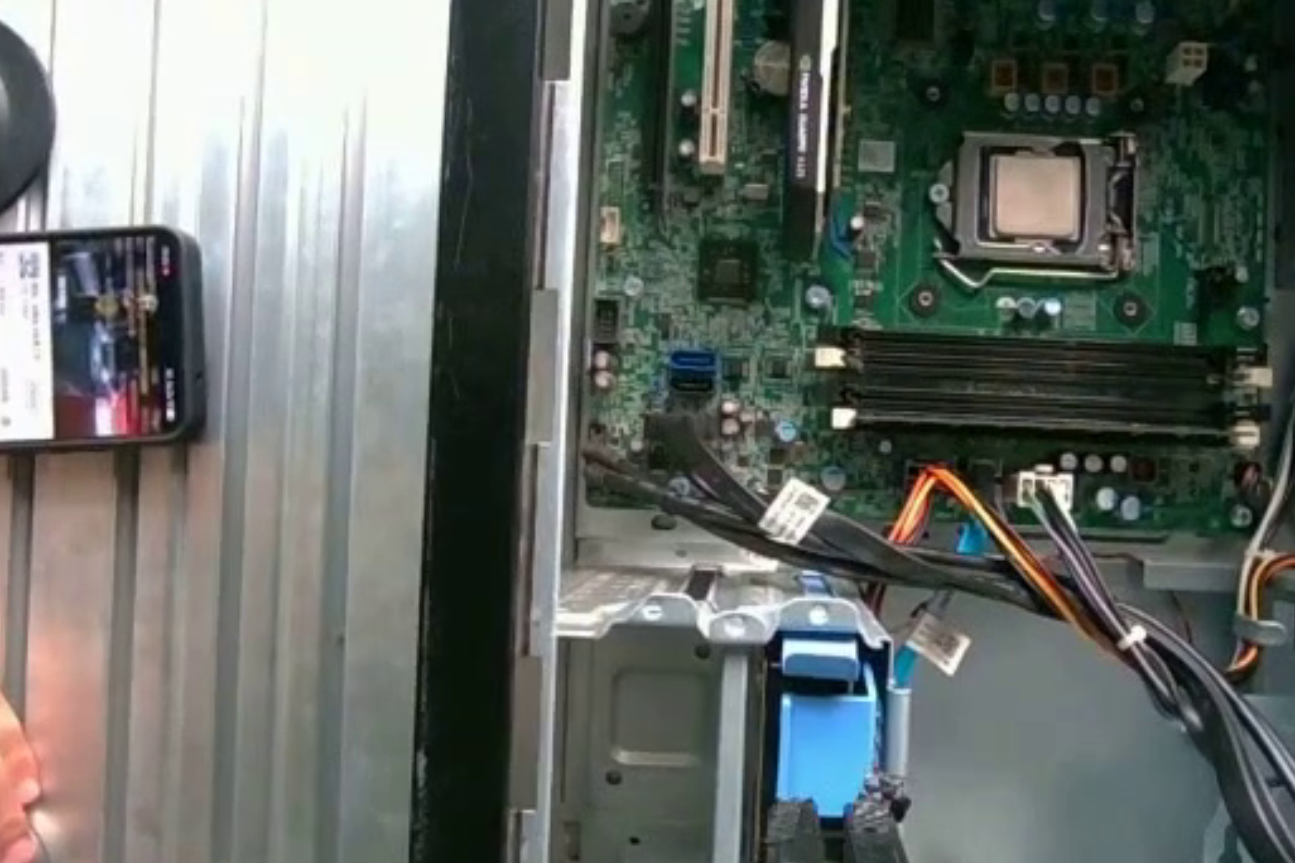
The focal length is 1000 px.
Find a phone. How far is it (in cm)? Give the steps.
Pixel: (84, 326)
Opposite edges: (78, 229), (86, 446)
Size in the image = sqrt((86 - 78)**2 + (446 - 229)**2) = 217 px
Real size ~ 7.9 cm
Distance from the camera = focal length * real size / size in the image = 1000 * 7.9 / 217 = 36.4 cm
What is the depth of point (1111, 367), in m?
0.35
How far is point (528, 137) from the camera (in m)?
0.20
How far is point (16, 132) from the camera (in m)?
0.37
